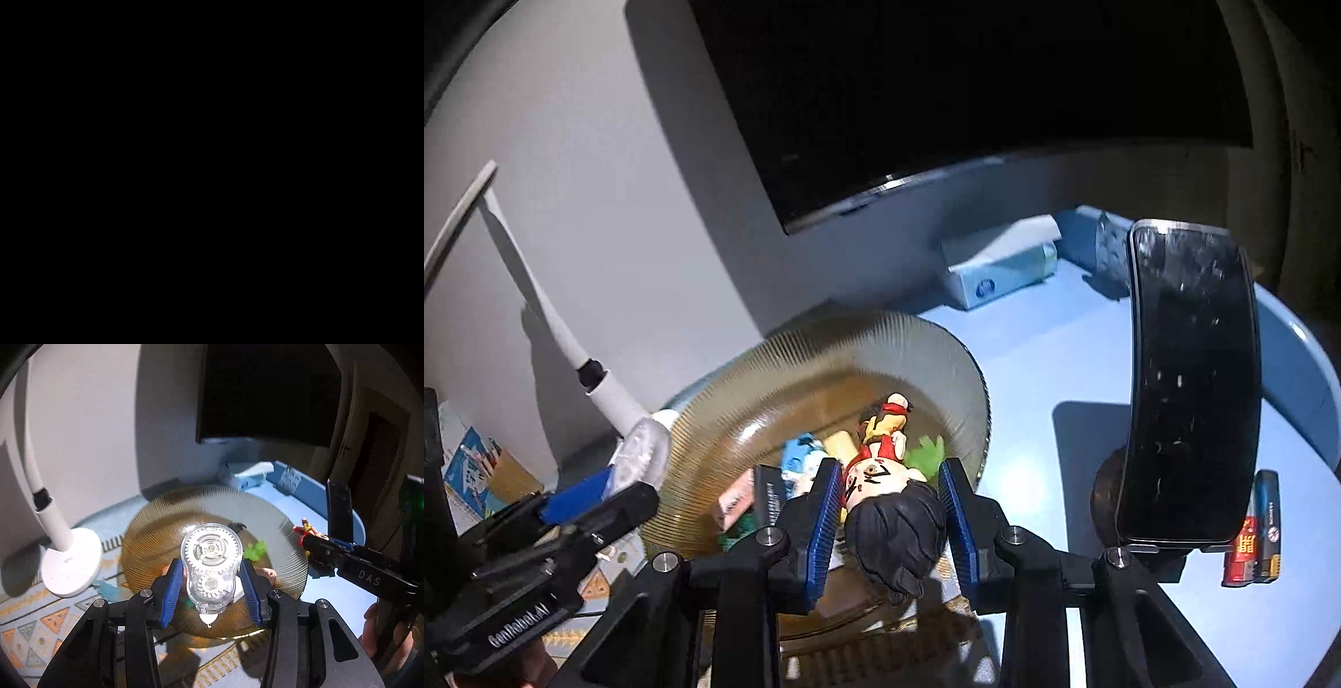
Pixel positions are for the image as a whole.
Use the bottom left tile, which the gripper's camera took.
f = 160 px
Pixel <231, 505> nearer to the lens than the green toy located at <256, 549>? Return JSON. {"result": false}
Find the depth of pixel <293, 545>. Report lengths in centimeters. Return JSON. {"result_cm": 24}
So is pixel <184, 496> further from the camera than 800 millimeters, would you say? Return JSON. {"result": false}
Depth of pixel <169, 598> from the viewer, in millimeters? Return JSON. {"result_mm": 80}
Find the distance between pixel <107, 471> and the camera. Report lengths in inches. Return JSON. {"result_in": 11}
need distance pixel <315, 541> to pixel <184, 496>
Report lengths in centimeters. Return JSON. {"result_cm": 24}
